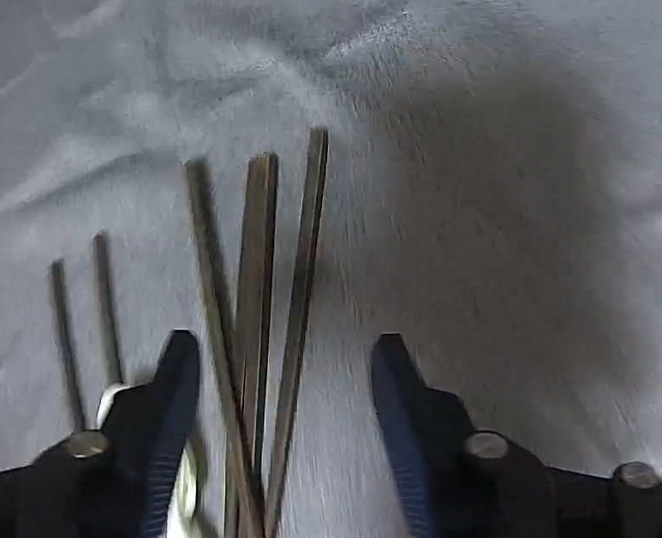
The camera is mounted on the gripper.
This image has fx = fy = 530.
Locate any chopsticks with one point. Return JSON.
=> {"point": [263, 289]}
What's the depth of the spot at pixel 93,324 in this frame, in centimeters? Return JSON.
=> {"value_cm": 22.8}
